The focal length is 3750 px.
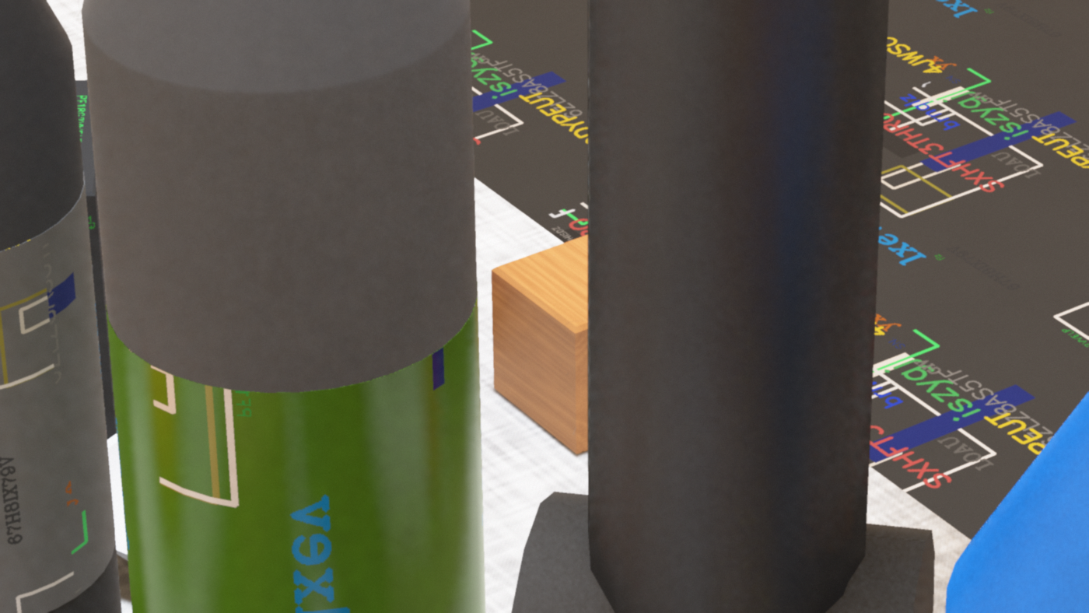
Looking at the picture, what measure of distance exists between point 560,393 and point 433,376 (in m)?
0.24

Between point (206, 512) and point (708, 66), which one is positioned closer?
point (708, 66)

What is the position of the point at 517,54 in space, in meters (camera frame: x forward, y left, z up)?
(3.198, 0.023, 0.215)

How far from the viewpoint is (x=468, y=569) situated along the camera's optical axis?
0.91 metres

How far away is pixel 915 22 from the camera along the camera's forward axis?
3239mm

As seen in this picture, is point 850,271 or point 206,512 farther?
point 206,512

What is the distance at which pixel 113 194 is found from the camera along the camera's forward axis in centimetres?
84.9

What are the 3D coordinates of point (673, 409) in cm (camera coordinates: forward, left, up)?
(71.0, -2.4, -2.0)

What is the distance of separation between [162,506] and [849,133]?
10.08 inches

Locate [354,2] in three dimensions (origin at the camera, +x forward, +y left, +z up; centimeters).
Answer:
(81.5, 4.1, 6.6)

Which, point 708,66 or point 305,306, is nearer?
point 708,66

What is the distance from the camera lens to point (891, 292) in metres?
2.85

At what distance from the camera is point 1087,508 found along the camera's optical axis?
615mm

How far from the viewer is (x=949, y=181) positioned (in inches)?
118.12

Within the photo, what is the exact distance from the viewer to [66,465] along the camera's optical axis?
961mm

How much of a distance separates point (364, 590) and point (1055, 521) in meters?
0.29

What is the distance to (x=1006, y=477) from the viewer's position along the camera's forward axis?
263.7 cm

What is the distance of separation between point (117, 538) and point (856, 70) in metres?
0.43

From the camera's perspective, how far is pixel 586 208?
297.1cm

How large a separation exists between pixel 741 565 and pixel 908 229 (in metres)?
2.23

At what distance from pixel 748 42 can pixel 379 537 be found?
9.64 inches
